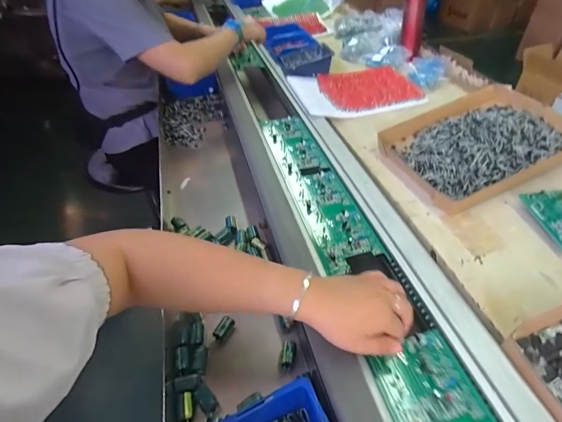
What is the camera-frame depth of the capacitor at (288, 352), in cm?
39.6
